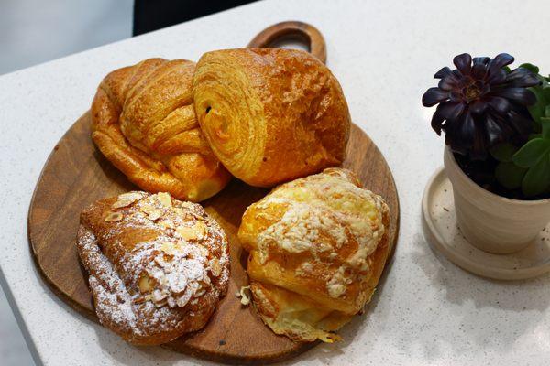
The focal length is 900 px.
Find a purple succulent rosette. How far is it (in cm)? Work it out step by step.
Location: (481, 103)
Edge pixels: (432, 124), (538, 79)
Apparent size = sqrt((538 - 432)^2 + (124 - 79)^2) = 115 px
Real size ≈ 7.5 cm
Depth = focal length * real size / apparent size = 900 * 7.5 / 115 = 58.7 cm
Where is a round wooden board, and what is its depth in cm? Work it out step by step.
Location: (103, 181)
Edge pixels: (28, 217), (389, 258)
Apparent size = sqrt((389 - 28)^2 + (258 - 217)^2) = 363 px
Real size ≈ 28.0 cm
Depth = focal length * real size / apparent size = 900 * 28.0 / 363 = 69.4 cm
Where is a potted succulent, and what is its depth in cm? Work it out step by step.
Location: (496, 148)
Edge pixels: (483, 57), (511, 251)
Apparent size = sqrt((511 - 483)^2 + (251 - 57)^2) = 196 px
Real size ≈ 13.0 cm
Depth = focal length * real size / apparent size = 900 * 13.0 / 196 = 59.7 cm
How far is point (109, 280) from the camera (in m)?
0.63
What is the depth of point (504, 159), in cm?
59.2
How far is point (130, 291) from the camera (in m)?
0.62
